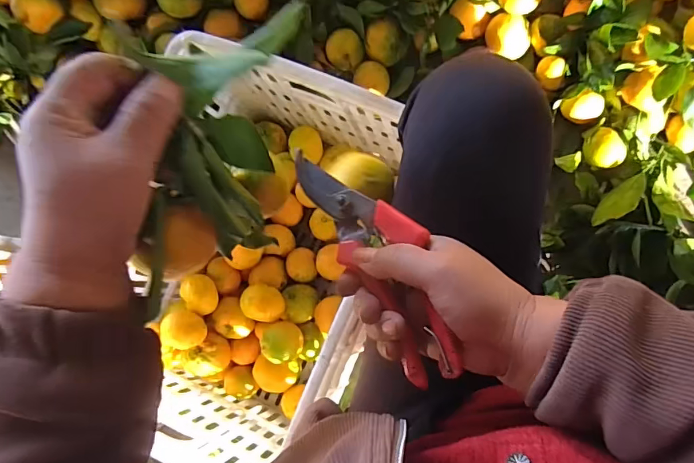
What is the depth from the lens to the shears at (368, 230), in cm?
29.9
